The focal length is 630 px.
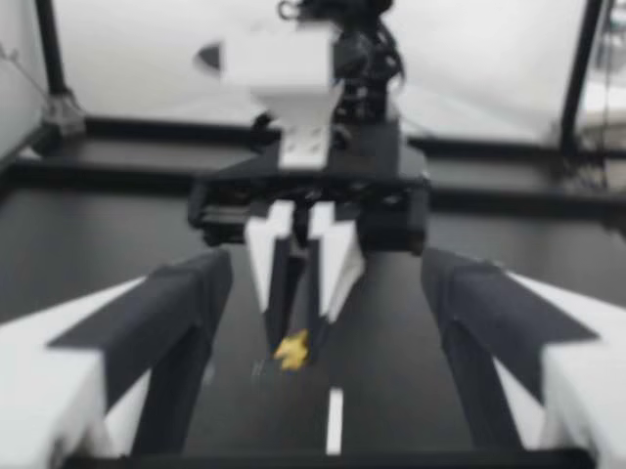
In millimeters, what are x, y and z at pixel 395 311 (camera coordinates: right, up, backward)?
(56, -71, -556)

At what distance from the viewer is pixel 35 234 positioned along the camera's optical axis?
25.18 inches

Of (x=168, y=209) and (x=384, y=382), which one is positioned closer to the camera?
(x=384, y=382)

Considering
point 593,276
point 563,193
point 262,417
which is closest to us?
point 262,417

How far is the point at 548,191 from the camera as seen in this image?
2.452ft

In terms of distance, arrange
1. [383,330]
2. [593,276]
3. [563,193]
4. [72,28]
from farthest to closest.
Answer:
[72,28] > [563,193] > [593,276] > [383,330]

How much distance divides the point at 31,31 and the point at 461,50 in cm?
60.2

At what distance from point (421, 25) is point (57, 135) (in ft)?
1.81

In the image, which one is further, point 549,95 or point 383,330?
point 549,95

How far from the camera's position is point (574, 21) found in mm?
860

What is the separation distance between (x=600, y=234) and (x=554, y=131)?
246 millimetres

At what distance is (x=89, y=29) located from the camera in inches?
34.80

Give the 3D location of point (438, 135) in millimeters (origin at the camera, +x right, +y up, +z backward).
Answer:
(152, 138, -894)

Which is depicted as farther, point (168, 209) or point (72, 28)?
point (72, 28)

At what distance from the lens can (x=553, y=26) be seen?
87.6cm

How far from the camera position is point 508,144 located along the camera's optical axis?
87.8cm

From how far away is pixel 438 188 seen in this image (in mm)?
745

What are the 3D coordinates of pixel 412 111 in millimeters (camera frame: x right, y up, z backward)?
(128, 193, -1004)

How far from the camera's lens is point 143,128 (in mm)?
895

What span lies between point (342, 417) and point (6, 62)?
619 mm

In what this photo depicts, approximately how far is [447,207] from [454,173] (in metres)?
0.10

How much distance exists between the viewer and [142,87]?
0.94m

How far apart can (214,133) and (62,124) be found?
8.36 inches
